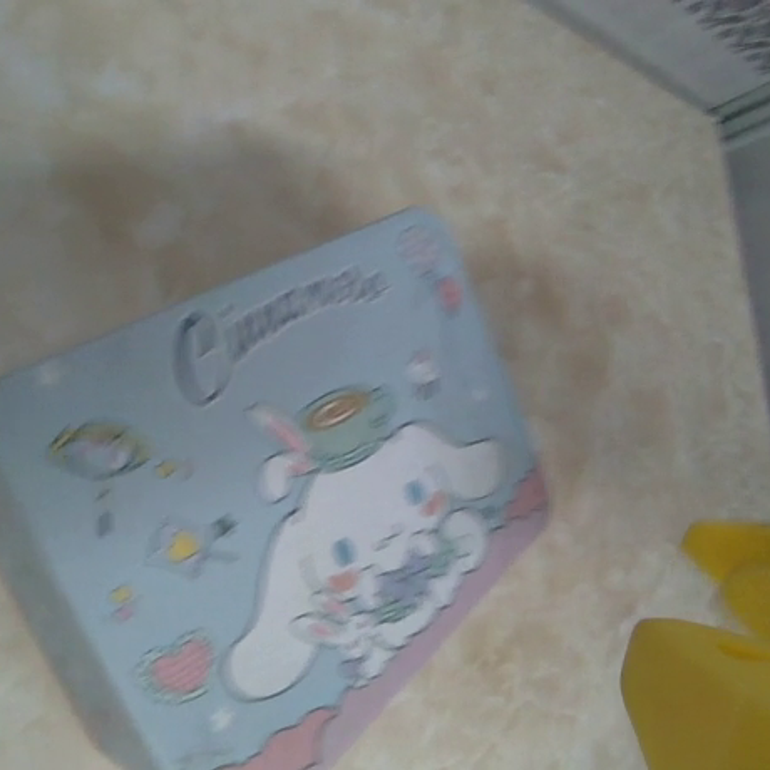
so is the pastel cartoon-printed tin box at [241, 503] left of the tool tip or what yes
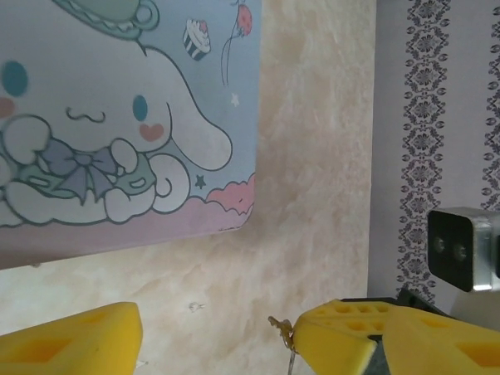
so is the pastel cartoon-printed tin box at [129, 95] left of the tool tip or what yes
